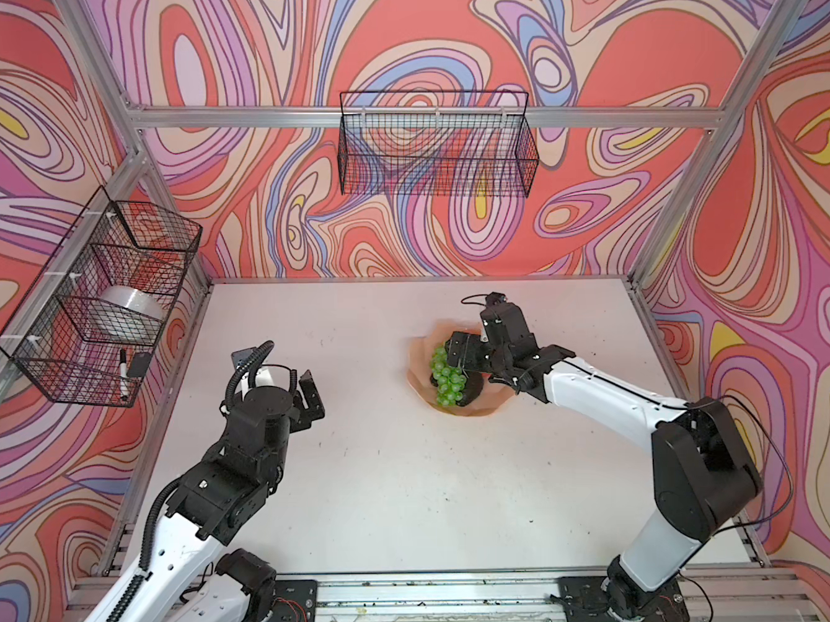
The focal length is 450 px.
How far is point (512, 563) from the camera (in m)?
0.797
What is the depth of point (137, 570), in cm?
43.7
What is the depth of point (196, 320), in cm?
120.2
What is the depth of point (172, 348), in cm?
111.2
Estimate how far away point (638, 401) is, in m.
0.534
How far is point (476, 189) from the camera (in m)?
1.091
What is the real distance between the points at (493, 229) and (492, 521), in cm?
69.4
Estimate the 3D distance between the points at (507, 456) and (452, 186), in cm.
62.7
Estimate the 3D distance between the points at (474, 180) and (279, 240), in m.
0.515
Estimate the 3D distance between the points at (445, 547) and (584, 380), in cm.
43.9
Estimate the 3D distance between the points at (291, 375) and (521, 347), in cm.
35.3
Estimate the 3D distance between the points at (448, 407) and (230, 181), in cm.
71.2
